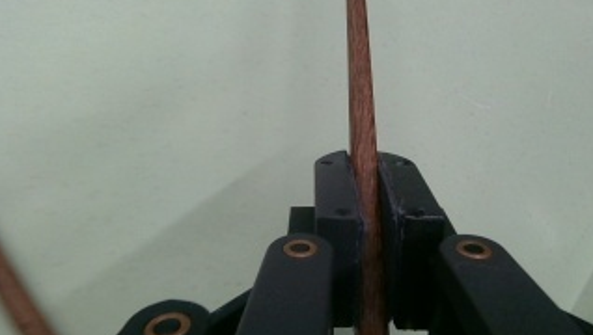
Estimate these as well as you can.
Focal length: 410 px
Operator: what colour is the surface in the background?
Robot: pale grey-green
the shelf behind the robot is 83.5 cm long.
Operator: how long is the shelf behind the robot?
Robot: the shelf behind the robot is 83.5 cm long.
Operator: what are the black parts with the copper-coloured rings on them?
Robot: the gripper's fingers and linkages
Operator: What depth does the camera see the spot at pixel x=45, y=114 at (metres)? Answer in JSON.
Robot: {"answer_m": 0.132}
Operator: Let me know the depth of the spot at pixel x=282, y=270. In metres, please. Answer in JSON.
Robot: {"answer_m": 0.066}
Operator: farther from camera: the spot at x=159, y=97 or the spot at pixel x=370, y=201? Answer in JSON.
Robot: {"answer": "spot at x=159, y=97"}
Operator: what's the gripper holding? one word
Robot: stick
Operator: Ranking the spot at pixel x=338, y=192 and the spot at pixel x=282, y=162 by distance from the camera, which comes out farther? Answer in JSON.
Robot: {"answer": "spot at pixel x=282, y=162"}
